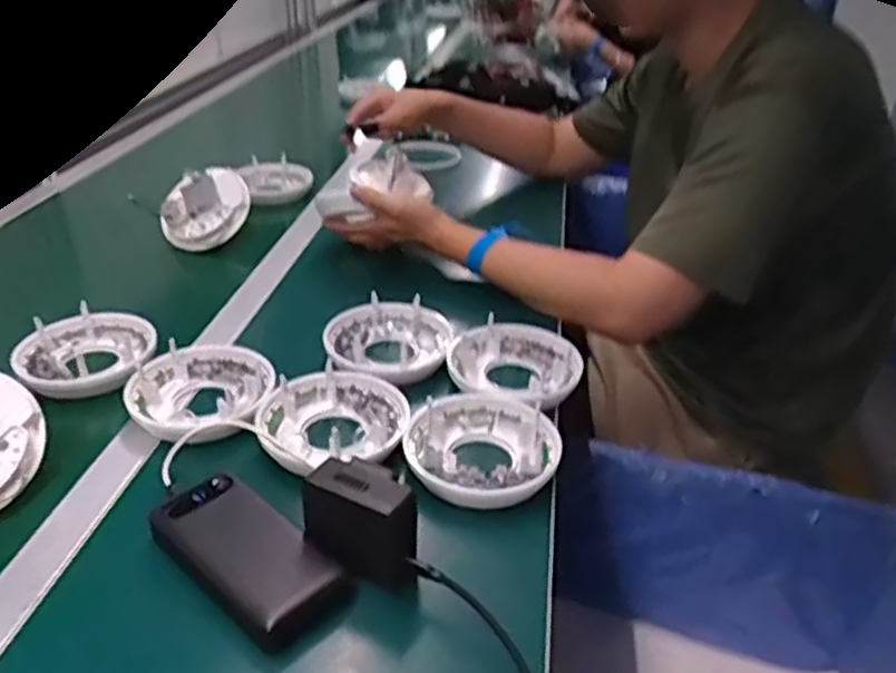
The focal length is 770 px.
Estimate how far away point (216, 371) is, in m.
0.712
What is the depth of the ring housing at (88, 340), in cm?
78.7
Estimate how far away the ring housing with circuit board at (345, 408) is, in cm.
69.6
